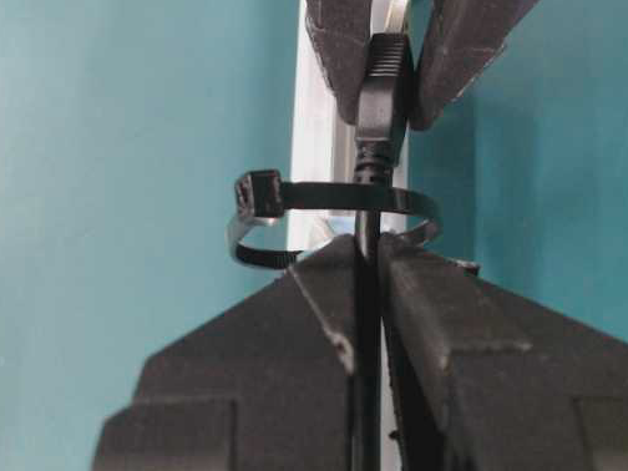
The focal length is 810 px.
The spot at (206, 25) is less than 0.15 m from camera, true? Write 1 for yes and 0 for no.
0
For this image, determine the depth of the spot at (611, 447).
Around 0.071 m.
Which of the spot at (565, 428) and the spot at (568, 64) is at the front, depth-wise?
The spot at (565, 428).
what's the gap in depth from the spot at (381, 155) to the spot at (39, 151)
Around 0.079 m.
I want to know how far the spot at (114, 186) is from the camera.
Around 0.233 m.
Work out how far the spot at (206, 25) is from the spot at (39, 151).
Around 0.062 m.
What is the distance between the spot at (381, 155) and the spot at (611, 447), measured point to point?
Around 0.093 m.
